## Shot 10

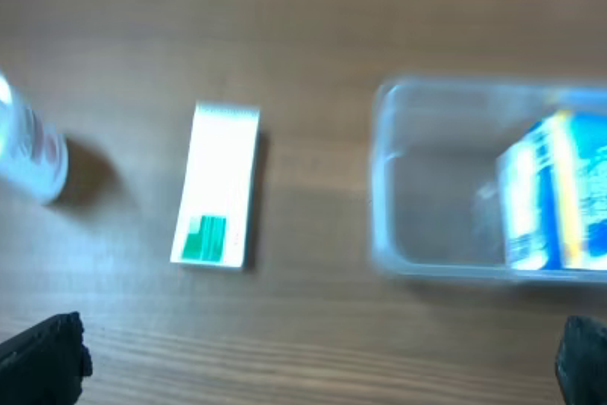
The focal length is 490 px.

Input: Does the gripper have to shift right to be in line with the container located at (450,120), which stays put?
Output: Yes
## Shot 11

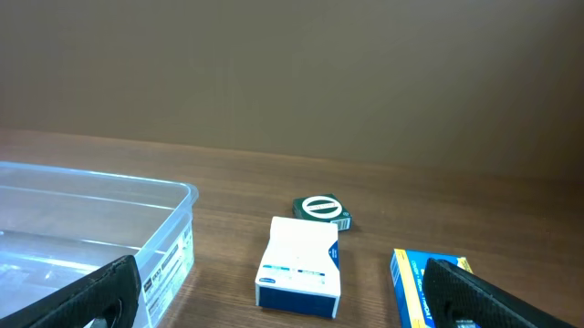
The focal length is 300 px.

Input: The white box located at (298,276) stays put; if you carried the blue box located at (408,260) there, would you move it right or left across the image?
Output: left
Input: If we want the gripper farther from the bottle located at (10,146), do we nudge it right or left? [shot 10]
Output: right
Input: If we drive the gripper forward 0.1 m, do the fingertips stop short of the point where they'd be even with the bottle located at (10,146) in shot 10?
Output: Yes
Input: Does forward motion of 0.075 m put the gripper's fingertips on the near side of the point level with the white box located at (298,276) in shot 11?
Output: Yes
